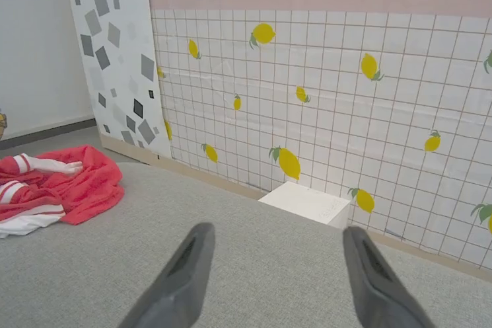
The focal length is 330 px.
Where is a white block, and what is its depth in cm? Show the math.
Position in the image: (297, 199)
Edge pixels: (272, 191), (348, 215)
Span in pixels = √((348 − 272)² + (215 − 191)²) = 80 px
Real span ≈ 24.0 cm
Depth = focal length × real span ÷ span in pixels = 330 × 24.0 ÷ 80 = 99.0 cm
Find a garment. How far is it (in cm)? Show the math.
Position in the image: (21, 192)
Edge pixels: (20, 155), (35, 229)
Span in pixels = √((35 − 20)² + (229 − 155)²) = 76 px
Real span ≈ 9.6 cm
Depth = focal length × real span ÷ span in pixels = 330 × 9.6 ÷ 76 = 41.7 cm
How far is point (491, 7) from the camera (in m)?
0.606
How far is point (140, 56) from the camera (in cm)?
121.2
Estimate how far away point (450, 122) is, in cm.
72.4
